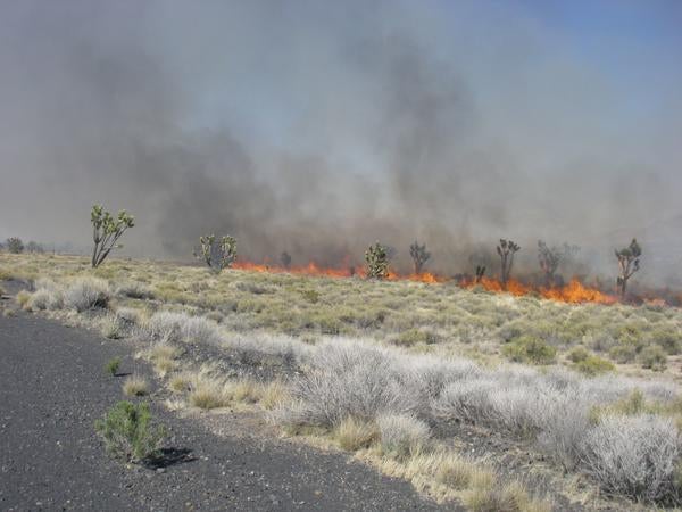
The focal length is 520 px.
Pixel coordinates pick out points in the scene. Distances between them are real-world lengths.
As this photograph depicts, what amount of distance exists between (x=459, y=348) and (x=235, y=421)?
47.2ft

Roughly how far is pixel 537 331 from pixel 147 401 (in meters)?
21.5

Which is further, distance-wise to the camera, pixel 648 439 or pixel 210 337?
pixel 210 337

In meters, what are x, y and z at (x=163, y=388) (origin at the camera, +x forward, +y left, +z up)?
(10.74, 3.65, -2.72)

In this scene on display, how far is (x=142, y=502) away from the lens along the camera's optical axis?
5.73m

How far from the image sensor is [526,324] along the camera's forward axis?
2802 cm

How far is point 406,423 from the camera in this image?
7.98m

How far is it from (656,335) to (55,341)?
26.7 m

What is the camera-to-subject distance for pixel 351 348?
13.0m

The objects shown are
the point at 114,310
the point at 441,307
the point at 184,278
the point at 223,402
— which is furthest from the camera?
the point at 184,278

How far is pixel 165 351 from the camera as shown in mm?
13141

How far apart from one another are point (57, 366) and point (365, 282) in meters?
47.0

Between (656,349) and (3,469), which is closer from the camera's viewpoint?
(3,469)

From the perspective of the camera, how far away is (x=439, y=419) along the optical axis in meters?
10.2

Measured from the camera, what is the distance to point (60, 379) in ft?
34.9

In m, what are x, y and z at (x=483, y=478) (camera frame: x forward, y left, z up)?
(6.58, -1.79, -2.79)

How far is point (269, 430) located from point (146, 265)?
6259cm

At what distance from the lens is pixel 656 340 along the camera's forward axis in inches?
1011

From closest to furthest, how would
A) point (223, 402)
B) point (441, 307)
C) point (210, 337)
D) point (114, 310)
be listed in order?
point (223, 402) < point (210, 337) < point (114, 310) < point (441, 307)

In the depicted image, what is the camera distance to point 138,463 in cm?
672

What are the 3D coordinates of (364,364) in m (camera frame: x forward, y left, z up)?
(10.88, -0.48, -2.25)

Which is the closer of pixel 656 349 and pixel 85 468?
pixel 85 468

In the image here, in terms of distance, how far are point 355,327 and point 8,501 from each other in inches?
853
